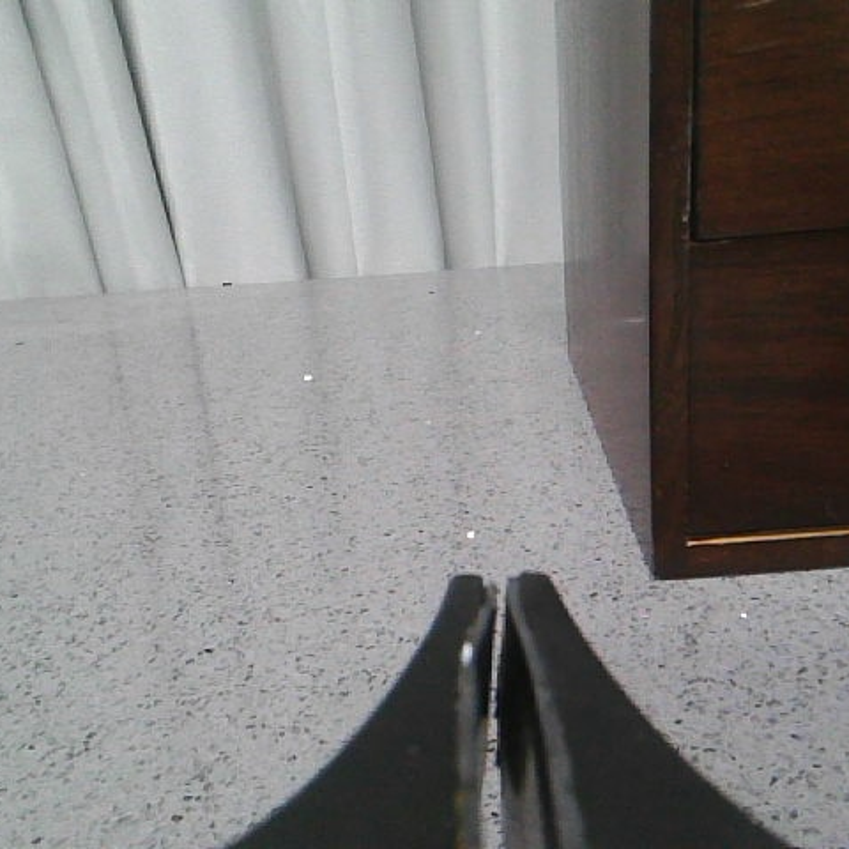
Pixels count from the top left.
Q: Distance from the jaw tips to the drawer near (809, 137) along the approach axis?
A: 0.160 m more.
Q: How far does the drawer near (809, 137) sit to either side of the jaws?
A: My estimate is 0.091 m to the right.
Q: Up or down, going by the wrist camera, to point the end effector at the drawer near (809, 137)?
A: Head up to aim at the drawer near (809, 137).
